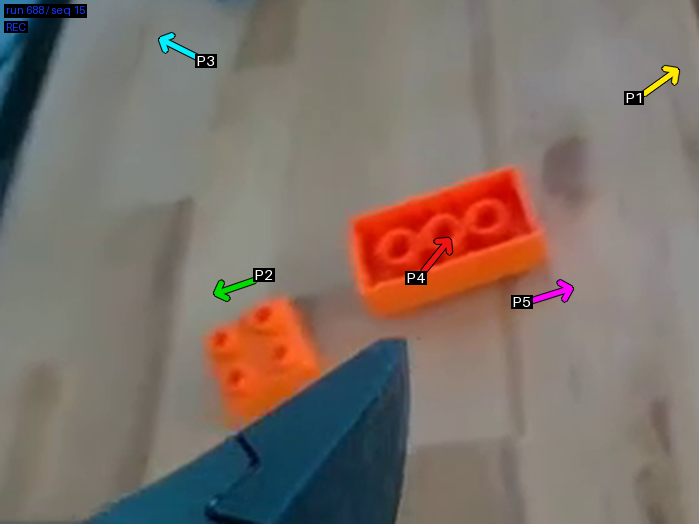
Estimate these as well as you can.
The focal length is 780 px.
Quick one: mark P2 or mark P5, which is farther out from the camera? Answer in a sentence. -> The farther one is mark P2.
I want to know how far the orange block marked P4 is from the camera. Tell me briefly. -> Roughly 26.9 cm from the viewpoint.
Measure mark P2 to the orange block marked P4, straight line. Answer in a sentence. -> I get 9.8 cm.
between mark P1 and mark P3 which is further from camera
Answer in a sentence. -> That would be mark P3.
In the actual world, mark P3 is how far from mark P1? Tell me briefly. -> About 25.5 cm, straight-line.
